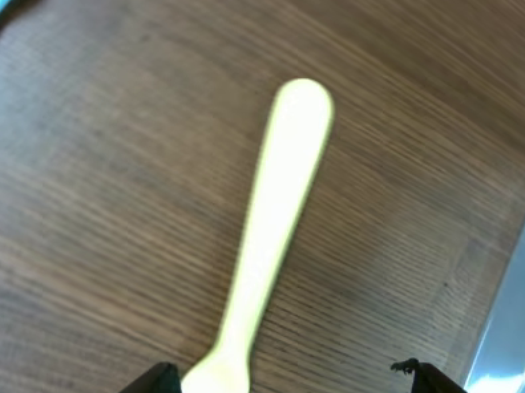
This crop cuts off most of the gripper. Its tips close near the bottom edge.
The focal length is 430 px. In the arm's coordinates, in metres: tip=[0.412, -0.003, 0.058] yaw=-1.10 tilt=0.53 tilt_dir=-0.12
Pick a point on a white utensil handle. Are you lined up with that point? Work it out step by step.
White utensil handle: at (302, 109)
Going straight down, the gripper lands at: (238, 317)
Offset right in the picture ≈ 0.022 m
Offset up in the picture ≈ 0.077 m
Picture right, in the arm's axes = (cos(yaw), sin(yaw)) = (cos(-1.10), sin(-1.10)) = (0.454, -0.891)
Picture up, in the arm's axes = (-sin(yaw), cos(yaw)) = (0.891, 0.454)
Move = offset right · picture right + offset up · picture up = 0.022 · (0.454, -0.891) + 0.077 · (0.891, 0.454) = (0.079, 0.015) m
Target = tip + move = (0.412, -0.003) + (0.079, 0.015) = (0.491, 0.012) m
Length of the move = √(0.079² + 0.015²) = 0.080 m
Lined up (within 0.02 m)? 0.080 ≥ 0.02, so no
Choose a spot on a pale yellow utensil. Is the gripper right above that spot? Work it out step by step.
Pale yellow utensil: at (215, 381)
Going straight down, the gripper lands at: (238, 317)
Offset right in the picture ≈ -0.008 m
Offset up in the picture ≈ -0.024 m
Picture right, in the arm's axes = (cos(yaw), sin(yaw)) = (cos(-1.10), sin(-1.10)) = (0.454, -0.891)
Picture up, in the arm's axes = (-sin(yaw), cos(yaw)) = (0.891, 0.454)
Move = offset right · picture right + offset up · picture up = -0.008 · (0.454, -0.891) + (-0.024) · (0.891, 0.454) = (-0.025, -0.004) m
Target = tip + move = (0.412, -0.003) + (-0.025, -0.004) = (0.387, -0.007) m
Length of the move = √((-0.025)² + (-0.004)²) = 0.025 m
Lined up (within 0.02 m)? 0.025 ≥ 0.02, so no
